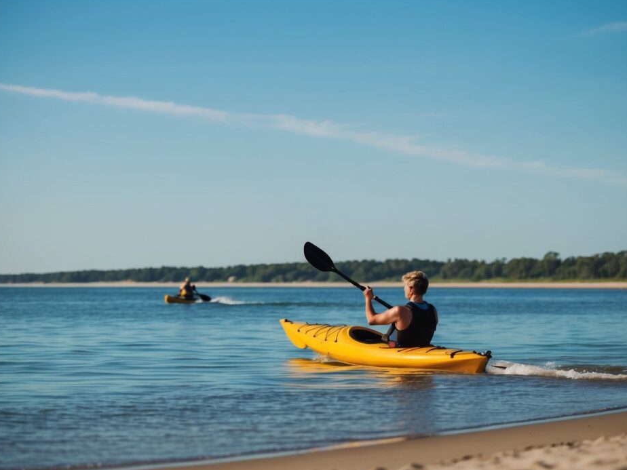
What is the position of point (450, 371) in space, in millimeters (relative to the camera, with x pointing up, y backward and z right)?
(-1995, -11255, 1989)

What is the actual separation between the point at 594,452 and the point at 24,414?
5660 millimetres

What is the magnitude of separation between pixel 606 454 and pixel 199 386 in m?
6.23

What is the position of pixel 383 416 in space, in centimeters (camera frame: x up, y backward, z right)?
(-181, -771, 70)

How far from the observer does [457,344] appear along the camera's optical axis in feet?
60.2

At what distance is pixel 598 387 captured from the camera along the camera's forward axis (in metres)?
10.0

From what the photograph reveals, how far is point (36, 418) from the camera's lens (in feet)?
25.5

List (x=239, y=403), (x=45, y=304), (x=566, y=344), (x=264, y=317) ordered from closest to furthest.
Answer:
(x=239, y=403)
(x=566, y=344)
(x=264, y=317)
(x=45, y=304)

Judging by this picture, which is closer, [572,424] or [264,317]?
[572,424]

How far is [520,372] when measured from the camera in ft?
36.8

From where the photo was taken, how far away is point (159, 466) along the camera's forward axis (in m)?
5.51

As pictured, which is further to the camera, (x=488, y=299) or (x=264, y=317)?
(x=488, y=299)

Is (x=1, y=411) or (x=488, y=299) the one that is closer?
(x=1, y=411)

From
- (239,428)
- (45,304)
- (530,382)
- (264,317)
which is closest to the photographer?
(239,428)

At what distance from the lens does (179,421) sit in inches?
295

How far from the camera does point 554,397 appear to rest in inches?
356

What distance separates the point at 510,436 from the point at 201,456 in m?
2.56

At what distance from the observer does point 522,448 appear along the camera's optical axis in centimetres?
582

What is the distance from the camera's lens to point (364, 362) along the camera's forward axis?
12.3 metres

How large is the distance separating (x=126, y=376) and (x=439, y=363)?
4.66 m

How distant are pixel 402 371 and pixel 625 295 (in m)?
72.7

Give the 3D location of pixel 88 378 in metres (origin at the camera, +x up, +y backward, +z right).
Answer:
(-2.10, -11.26, -3.29)

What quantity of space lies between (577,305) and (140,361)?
129ft
